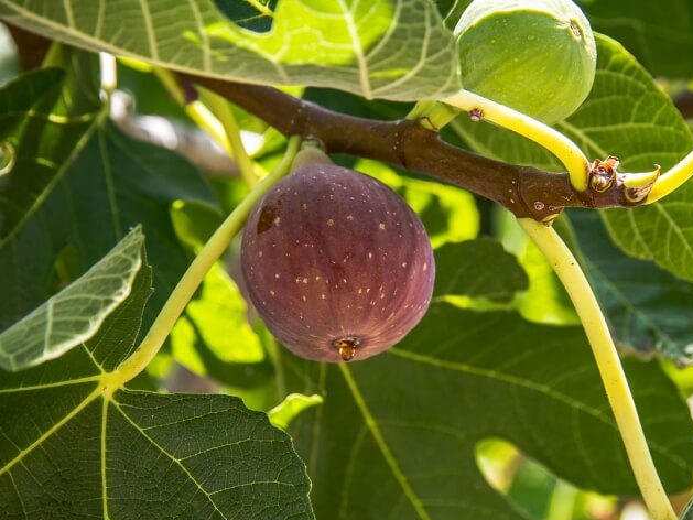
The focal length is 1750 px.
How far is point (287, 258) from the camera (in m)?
0.436
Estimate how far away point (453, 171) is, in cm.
45.7
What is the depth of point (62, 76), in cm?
56.1
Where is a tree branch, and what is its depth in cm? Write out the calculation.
Pixel: (420, 153)
Edges: (182, 77), (641, 203)
Size in the image = √((641 − 182)² + (203 − 77)²) = 476 px
Real size ≈ 12.6 cm
Distance = focal length × real size / size in the image = 1750 × 12.6 / 476 = 46.3 cm
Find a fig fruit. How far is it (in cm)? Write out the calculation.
Pixel: (336, 263)
Edges: (279, 184), (393, 343)
Size in the image = √((393 − 279)² + (343 − 184)²) = 196 px
Real size ≈ 4.9 cm
Distance = focal length × real size / size in the image = 1750 × 4.9 / 196 = 43.8 cm
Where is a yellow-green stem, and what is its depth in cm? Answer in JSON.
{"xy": [607, 372], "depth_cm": 45.9}
